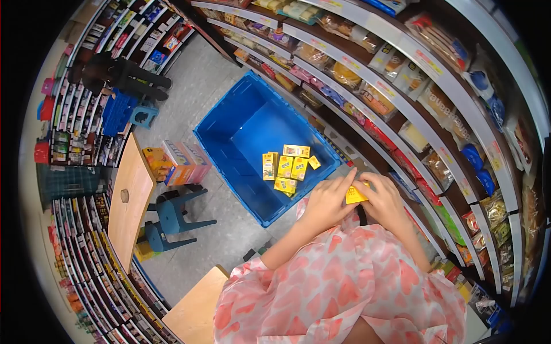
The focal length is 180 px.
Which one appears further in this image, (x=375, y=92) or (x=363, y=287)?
(x=375, y=92)

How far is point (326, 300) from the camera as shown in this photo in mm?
177

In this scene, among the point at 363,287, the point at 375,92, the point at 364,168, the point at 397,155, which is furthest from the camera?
the point at 364,168

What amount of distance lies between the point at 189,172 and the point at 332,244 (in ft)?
5.038

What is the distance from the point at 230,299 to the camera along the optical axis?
0.203 m

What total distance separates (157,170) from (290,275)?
135.8cm

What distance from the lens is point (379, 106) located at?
555 mm

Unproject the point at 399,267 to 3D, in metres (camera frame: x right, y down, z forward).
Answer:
(0.169, 0.136, 0.204)

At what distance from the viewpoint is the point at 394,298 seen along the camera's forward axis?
0.525ft

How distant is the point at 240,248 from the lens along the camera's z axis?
166.4cm

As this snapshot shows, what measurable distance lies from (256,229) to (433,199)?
58.61 inches

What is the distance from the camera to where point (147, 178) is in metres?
0.908

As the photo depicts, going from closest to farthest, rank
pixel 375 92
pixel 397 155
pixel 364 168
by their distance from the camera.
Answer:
pixel 375 92 < pixel 397 155 < pixel 364 168

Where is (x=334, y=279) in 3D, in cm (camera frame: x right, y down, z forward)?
(6.0, 13.5, 20.0)

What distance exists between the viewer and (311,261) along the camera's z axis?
0.811ft

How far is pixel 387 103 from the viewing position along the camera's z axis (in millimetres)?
528

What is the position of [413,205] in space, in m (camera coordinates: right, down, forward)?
(0.971, 0.216, 1.106)

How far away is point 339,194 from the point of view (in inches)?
12.55

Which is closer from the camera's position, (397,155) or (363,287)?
(363,287)

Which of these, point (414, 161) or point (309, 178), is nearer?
point (414, 161)

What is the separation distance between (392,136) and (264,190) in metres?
0.679

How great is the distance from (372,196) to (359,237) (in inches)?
3.28

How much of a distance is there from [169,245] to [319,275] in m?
1.942
